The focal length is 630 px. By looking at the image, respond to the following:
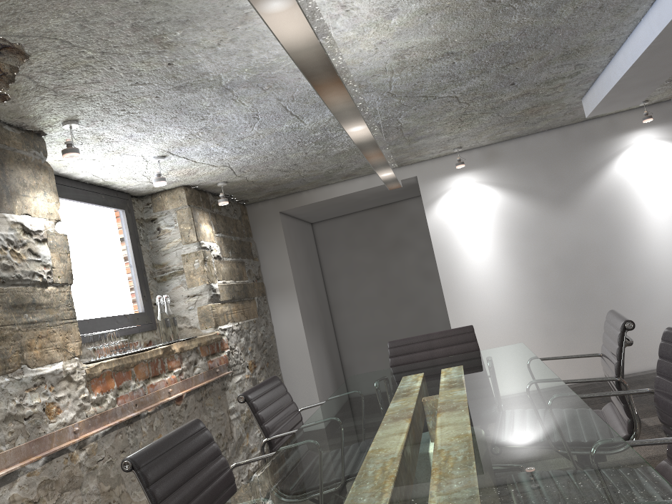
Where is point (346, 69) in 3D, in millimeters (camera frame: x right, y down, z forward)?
(27, -478, 1670)

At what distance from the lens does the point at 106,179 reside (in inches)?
156

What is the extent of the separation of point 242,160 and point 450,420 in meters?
2.78

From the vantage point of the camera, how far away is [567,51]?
11.1 ft

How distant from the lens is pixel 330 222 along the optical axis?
713cm

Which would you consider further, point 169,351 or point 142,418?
point 169,351

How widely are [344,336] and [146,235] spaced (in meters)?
3.08

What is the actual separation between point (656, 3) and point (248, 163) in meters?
2.56

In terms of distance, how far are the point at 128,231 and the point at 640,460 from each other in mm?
3730

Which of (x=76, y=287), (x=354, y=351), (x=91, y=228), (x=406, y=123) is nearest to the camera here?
(x=76, y=287)

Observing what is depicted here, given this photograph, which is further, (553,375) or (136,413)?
(136,413)

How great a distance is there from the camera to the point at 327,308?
7.00m

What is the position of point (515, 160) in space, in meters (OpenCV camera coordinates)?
(1.54, -0.79, 5.47)

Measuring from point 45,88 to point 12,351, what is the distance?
101 cm

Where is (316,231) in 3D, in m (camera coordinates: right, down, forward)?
(-0.22, -0.23, 7.16)

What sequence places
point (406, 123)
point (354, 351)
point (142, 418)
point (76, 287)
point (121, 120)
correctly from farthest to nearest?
1. point (354, 351)
2. point (406, 123)
3. point (76, 287)
4. point (142, 418)
5. point (121, 120)

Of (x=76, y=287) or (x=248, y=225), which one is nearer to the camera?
(x=76, y=287)

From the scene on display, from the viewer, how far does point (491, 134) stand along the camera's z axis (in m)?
5.12

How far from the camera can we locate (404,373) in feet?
9.89

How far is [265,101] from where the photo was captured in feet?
10.3

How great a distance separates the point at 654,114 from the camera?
17.3ft

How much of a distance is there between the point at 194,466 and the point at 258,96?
5.93 ft

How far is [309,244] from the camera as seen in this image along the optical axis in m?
6.84
